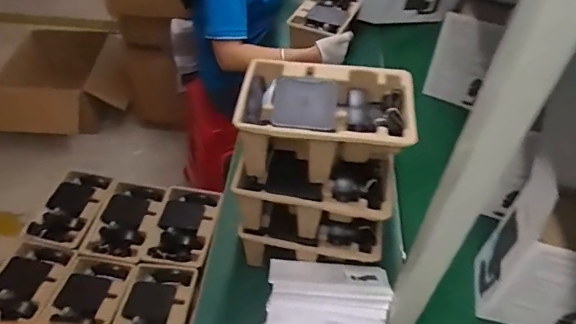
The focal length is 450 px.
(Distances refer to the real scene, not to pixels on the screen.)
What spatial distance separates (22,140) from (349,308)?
6.060 feet

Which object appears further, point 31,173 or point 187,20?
point 31,173

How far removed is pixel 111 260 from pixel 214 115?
0.83 meters

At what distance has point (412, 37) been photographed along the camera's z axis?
1.45 m

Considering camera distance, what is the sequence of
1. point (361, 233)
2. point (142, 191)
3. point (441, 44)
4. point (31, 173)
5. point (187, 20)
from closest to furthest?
1. point (361, 233)
2. point (441, 44)
3. point (142, 191)
4. point (187, 20)
5. point (31, 173)

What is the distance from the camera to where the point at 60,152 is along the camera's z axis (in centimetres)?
203.8

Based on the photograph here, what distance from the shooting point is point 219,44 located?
1133mm

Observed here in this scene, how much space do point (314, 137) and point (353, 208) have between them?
0.13m

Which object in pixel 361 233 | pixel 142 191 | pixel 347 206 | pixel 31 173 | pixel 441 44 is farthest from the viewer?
pixel 31 173

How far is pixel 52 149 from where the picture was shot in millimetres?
2029

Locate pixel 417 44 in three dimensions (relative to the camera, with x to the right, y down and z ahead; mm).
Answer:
(422, -382, 1461)

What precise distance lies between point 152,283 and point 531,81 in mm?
880

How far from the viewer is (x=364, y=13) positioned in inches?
52.11

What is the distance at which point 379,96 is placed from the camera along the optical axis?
0.62m

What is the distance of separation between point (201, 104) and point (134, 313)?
97.0 centimetres

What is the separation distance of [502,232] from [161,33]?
4.784 ft

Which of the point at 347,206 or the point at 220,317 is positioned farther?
the point at 220,317

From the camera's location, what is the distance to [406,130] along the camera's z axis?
55.3cm

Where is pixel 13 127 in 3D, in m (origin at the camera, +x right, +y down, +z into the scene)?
(-1.207, -0.152, 1.957)

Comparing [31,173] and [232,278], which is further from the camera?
[31,173]

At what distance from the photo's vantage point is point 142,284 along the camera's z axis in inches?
38.97

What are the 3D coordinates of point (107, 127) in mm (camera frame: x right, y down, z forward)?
(-835, -160, 2057)

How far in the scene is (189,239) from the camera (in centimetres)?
106.6
